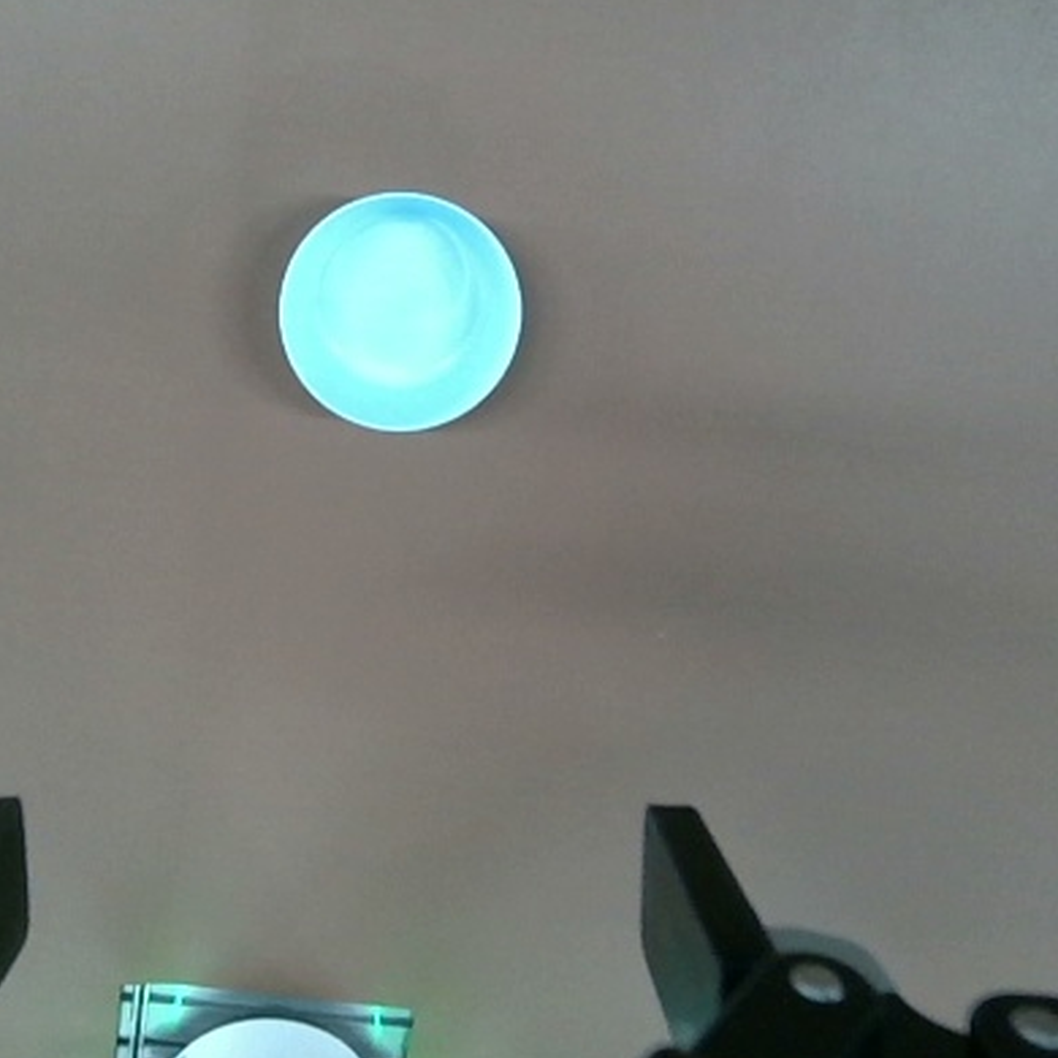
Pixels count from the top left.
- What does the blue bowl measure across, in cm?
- 12.1 cm
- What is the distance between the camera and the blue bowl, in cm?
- 55.5 cm
